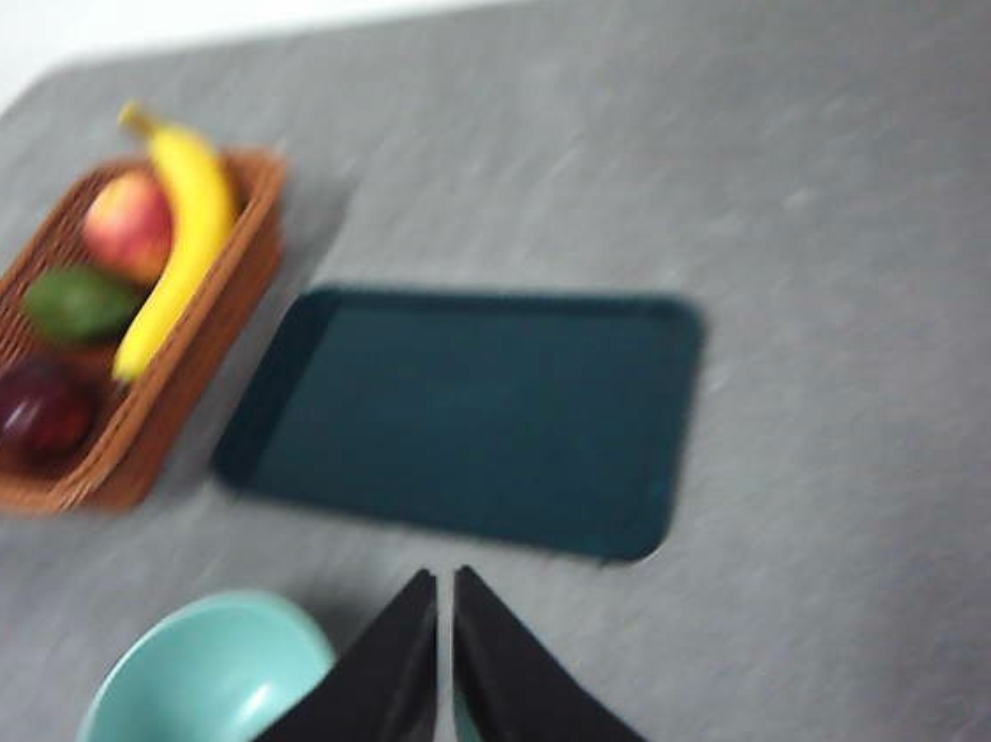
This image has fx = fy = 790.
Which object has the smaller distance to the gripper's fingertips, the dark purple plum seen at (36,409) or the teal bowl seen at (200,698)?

The teal bowl

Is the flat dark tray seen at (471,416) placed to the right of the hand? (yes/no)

Yes

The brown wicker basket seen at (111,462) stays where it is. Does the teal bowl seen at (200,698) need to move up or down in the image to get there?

Up

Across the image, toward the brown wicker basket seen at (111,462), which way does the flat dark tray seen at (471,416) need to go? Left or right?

Left

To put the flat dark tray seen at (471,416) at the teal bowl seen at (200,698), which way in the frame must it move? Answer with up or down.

Down

